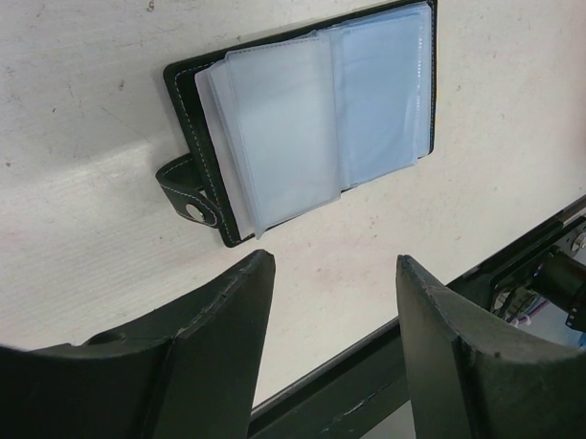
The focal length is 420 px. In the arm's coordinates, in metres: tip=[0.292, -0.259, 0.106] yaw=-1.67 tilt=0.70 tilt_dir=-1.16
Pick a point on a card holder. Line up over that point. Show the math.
Card holder: at (249, 180)
Going straight down, the gripper lands at: (238, 175)
Error right in the image ~ 0.005 m
Error up in the image ~ -0.003 m
Image right, in the arm's axes = (cos(yaw), sin(yaw)) = (cos(-1.67), sin(-1.67)) = (-0.099, -0.995)
Image up, in the arm's axes = (-sin(yaw), cos(yaw)) = (0.995, -0.099)
Move = error right * image right + error up * image up = 0.005 * (-0.099, -0.995) + (-0.003) * (0.995, -0.099) = (-0.003, -0.005) m
Target = tip + move = (0.292, -0.259) + (-0.003, -0.005) = (0.289, -0.264) m
Length of the move = sqrt((-0.003)**2 + (-0.005)**2) = 0.006 m
Lined up before the move (within 0.02 m)? 0.006 < 0.02, so yes
